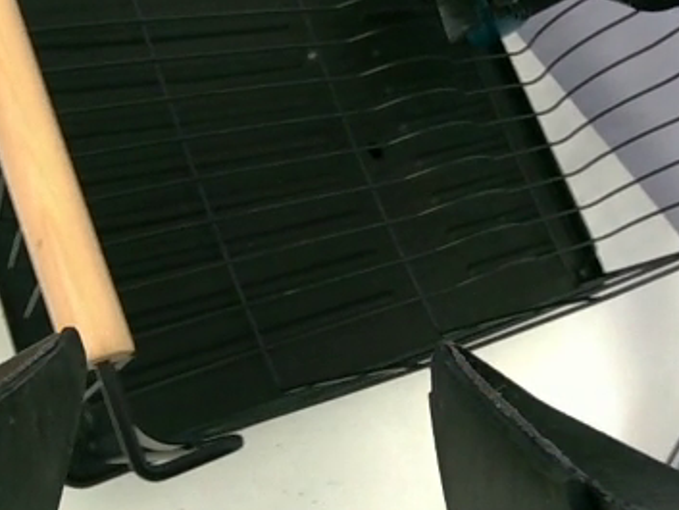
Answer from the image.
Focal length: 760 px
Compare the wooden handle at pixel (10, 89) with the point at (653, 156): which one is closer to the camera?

wooden handle at pixel (10, 89)

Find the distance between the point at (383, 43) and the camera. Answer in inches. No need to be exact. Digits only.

22

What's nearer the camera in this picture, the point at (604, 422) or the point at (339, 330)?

point at (339, 330)

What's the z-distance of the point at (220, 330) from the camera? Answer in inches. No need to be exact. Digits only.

17

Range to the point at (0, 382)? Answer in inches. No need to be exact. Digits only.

4

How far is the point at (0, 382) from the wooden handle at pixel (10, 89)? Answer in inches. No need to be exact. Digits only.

5

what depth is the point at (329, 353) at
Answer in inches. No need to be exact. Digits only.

18

